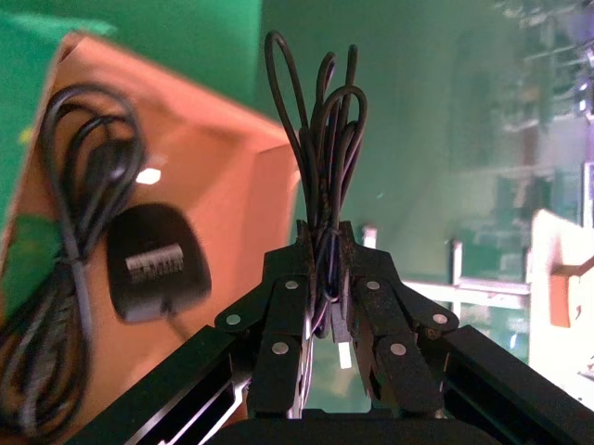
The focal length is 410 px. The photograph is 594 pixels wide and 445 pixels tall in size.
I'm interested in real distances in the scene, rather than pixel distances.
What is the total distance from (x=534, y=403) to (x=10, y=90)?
29.8cm

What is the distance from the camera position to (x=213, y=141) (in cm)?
34.2

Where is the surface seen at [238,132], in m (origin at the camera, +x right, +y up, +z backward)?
(-0.048, 0.074, -0.334)

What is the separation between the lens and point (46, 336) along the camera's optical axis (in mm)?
241

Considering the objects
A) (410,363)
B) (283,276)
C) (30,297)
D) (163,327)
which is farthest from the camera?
(163,327)

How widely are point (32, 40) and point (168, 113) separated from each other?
0.094m

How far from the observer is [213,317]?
1.129 feet

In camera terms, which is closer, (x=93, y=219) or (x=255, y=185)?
(x=93, y=219)

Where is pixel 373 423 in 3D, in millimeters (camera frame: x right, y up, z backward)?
(13, -33, -66)

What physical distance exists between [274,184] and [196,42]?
5.29 inches

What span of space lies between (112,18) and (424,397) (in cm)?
31.6

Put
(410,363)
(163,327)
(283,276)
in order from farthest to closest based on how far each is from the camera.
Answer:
(163,327) > (283,276) > (410,363)

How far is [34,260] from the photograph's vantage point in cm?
24.7

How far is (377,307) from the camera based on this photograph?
10.4 centimetres

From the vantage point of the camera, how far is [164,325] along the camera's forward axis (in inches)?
12.30

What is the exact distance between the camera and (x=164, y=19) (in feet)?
1.036

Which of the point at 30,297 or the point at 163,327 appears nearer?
the point at 30,297

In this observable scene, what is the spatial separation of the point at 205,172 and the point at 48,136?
0.127 meters

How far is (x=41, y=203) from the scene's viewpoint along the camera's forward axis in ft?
0.818

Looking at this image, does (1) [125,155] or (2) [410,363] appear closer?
(2) [410,363]

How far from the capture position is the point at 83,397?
0.262m

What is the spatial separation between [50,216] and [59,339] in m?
0.077

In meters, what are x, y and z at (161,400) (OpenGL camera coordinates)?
(-0.027, -0.035, -0.078)
